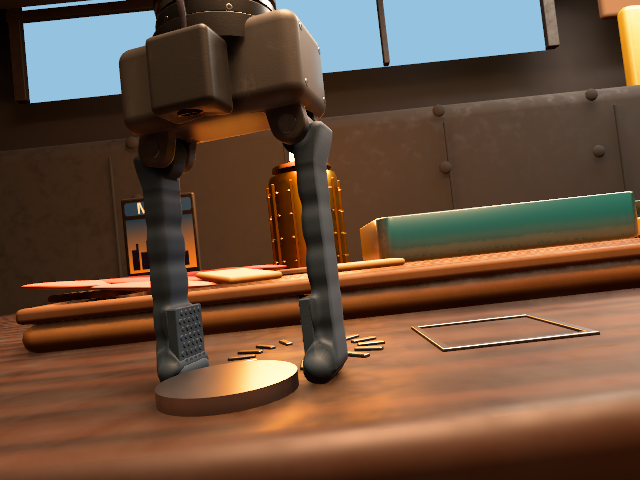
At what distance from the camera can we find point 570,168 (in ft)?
6.830

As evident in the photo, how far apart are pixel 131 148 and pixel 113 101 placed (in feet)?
2.485

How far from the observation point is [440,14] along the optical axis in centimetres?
247.0

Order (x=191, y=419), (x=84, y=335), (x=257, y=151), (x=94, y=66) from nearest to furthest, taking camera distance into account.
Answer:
(x=191, y=419) → (x=84, y=335) → (x=257, y=151) → (x=94, y=66)

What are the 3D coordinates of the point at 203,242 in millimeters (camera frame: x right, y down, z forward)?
(-501, 11, 2054)

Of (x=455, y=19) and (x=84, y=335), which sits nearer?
(x=84, y=335)

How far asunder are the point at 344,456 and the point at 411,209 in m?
1.961

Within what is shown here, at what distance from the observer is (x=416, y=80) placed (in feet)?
8.662

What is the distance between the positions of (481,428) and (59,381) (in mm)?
255

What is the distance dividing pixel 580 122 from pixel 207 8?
225.3cm

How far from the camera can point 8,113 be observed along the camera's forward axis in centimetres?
261.2

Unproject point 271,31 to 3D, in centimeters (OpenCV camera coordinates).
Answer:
(-2.2, -9.6, 22.0)

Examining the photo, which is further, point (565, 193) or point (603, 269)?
point (565, 193)

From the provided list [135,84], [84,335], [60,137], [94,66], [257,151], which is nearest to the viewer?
[135,84]

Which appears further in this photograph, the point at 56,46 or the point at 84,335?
the point at 56,46

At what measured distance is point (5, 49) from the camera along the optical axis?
2.626 meters

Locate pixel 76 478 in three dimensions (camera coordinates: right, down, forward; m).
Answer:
(-0.081, 0.079, 0.158)

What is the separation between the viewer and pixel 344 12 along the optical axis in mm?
2466

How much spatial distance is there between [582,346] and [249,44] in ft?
0.724

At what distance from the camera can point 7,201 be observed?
6.739ft

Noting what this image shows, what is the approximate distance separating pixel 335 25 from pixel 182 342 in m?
2.503

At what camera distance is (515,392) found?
0.593ft

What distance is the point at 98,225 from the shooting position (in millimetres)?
2053
